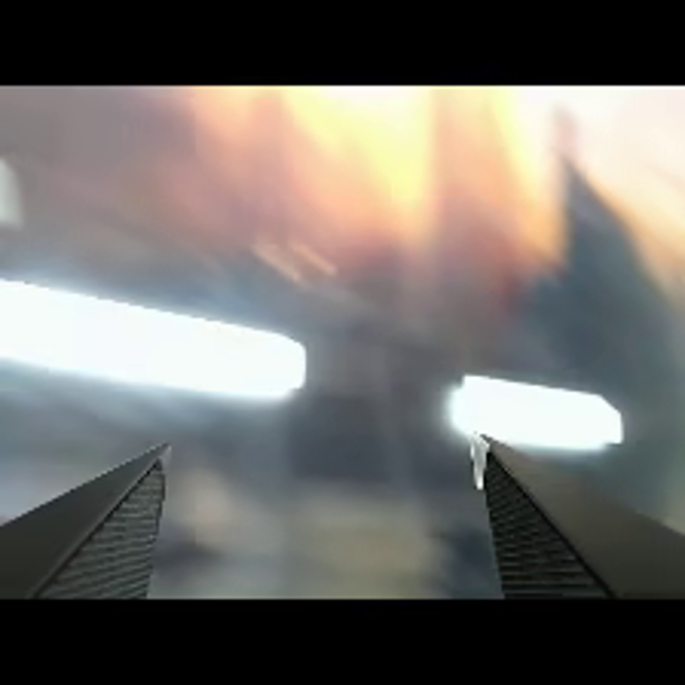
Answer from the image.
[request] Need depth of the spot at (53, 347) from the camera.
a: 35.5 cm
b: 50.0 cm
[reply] a
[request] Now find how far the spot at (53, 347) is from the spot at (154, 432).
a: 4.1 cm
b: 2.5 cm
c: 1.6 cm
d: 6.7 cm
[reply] d
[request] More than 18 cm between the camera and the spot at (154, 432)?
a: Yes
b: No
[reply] a
